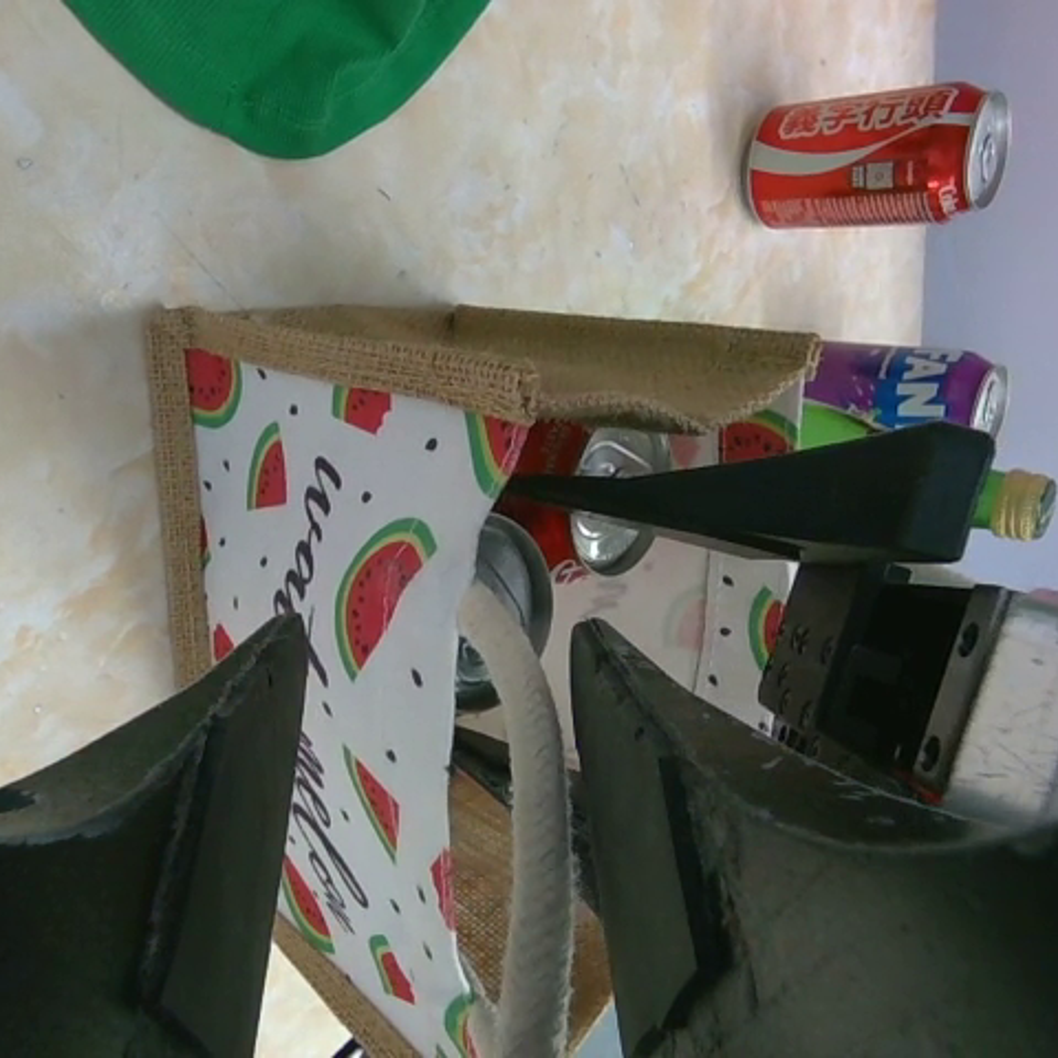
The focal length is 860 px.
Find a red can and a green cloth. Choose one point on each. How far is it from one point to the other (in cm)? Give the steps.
Red can: at (911, 155), depth ≈ 41.0 cm
Green cloth: at (287, 78), depth ≈ 27.3 cm
Gap across the image ≈ 27.9 cm
Depth gap = 41.0 − 27.3 = 13.7 cm
Straight-line distance = √(gap across the image² + depth gap²) = √(27.9² + 13.7²) = 31.1 cm
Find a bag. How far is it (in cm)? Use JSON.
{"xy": [338, 446], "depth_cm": 22.2}
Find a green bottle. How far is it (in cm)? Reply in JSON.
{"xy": [1019, 497], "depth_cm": 34.1}
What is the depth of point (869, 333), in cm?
63.6
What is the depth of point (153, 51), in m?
0.250
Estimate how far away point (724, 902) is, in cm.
7.1
